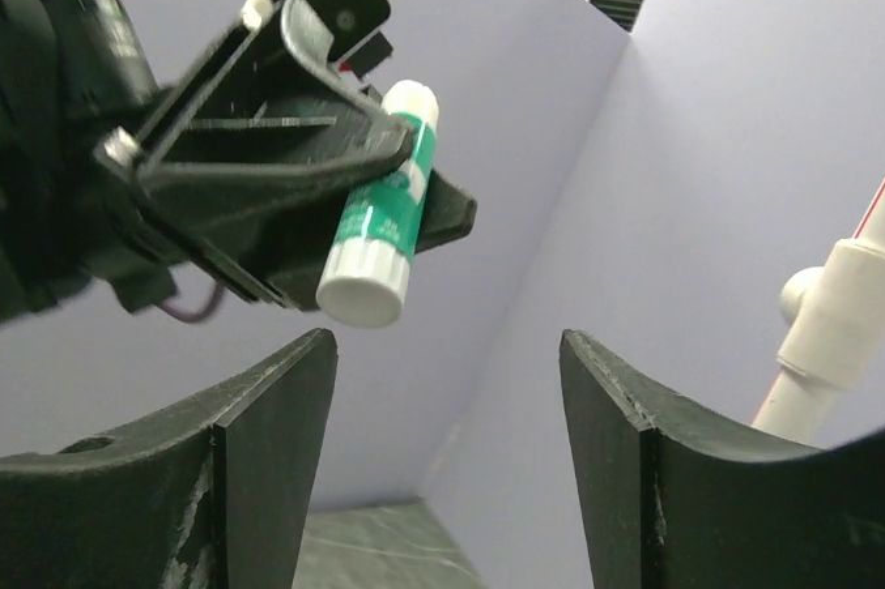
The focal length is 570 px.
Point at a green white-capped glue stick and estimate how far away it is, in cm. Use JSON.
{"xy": [365, 274], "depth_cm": 12.2}
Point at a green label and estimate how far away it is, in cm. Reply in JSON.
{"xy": [384, 206], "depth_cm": 13.4}
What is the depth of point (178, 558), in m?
0.071
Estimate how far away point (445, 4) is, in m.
0.715
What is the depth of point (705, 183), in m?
0.763
